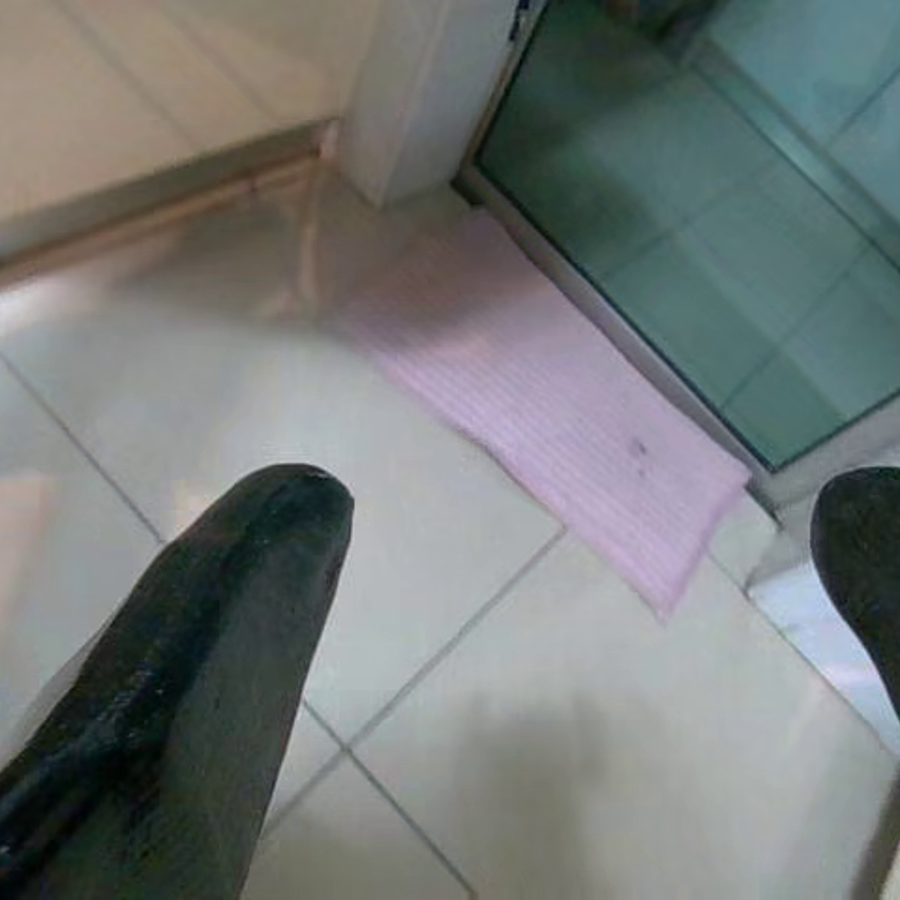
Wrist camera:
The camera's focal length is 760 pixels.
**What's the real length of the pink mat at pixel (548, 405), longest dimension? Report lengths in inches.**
About 21.5 inches, I think.

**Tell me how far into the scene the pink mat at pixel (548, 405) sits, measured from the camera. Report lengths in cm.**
Somewhere near 98.4 centimetres.

